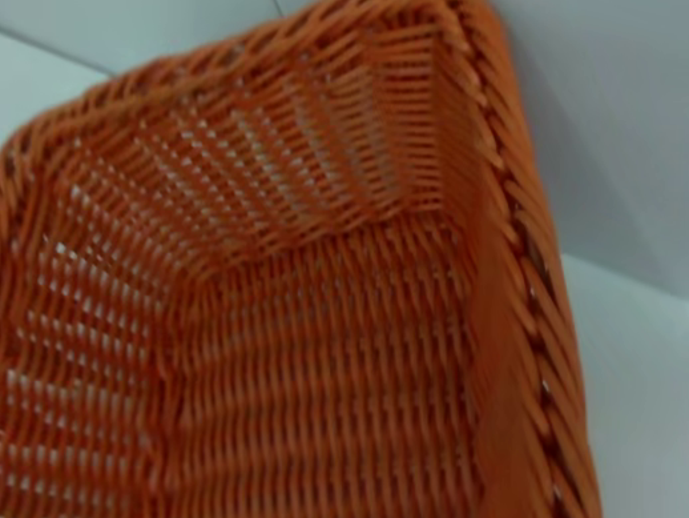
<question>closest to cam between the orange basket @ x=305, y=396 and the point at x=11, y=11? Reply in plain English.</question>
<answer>The nearer one is the orange basket @ x=305, y=396.</answer>
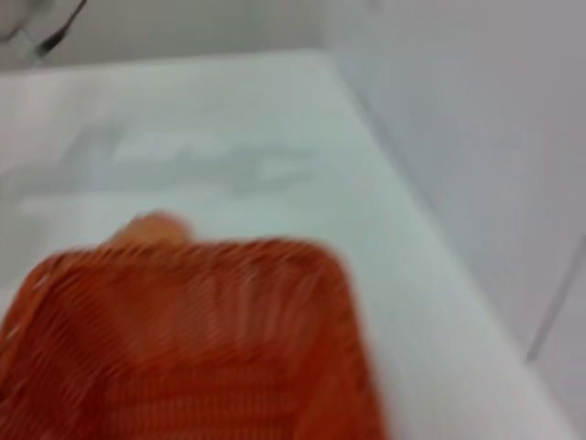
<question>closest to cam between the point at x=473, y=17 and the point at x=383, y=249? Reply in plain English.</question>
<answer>The nearer one is the point at x=473, y=17.</answer>
